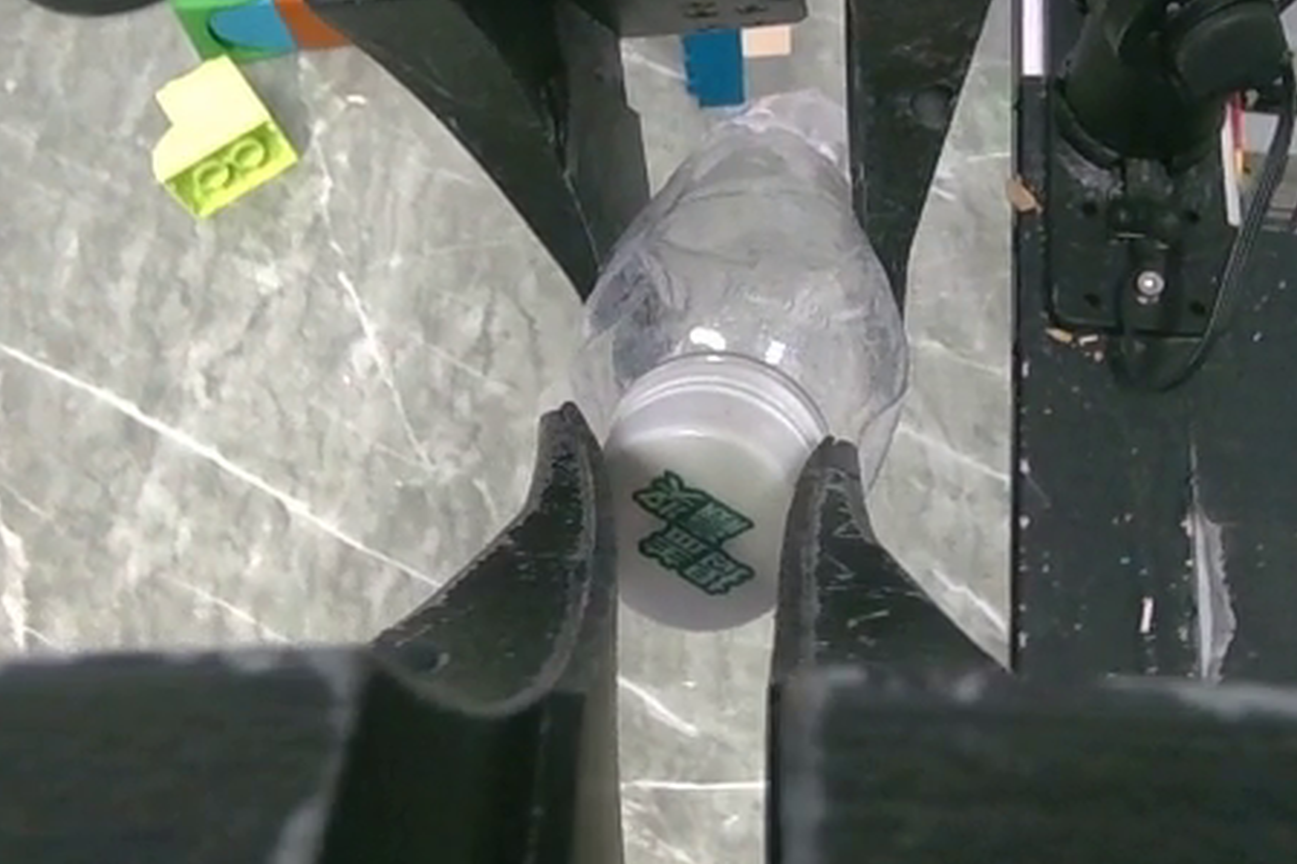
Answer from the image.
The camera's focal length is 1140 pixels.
Suppose the camera faces due south. Is the yellow-green block at pixel [226, 145] on the west or east side of the white cap at pixel [709, 446]? east
If a robot misplaced the white cap at pixel [709, 446] onto the yellow-green block at pixel [226, 145]'s location, which direction in the image fixes it, right or left? right
Dragging both straight at the camera, does the white cap at pixel [709, 446] reach it before the yellow-green block at pixel [226, 145]? yes
At a constant speed, which of the white cap at pixel [709, 446] or the yellow-green block at pixel [226, 145] would the camera reach sooner if heading straight for it? the white cap
